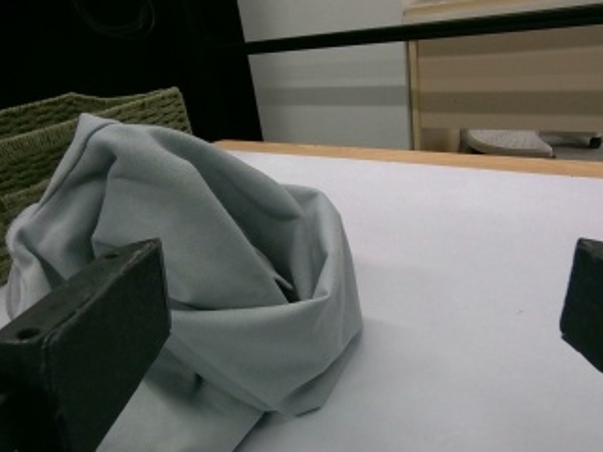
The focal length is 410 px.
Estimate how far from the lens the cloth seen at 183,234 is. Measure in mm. approx. 174 mm
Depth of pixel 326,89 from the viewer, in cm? approx. 166.3 cm
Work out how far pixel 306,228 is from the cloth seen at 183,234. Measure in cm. approx. 6.9 cm
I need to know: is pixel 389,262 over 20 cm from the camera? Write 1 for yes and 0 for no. 1
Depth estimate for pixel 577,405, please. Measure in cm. approx. 18.7 cm
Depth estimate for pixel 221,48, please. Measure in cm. approx. 151.0 cm
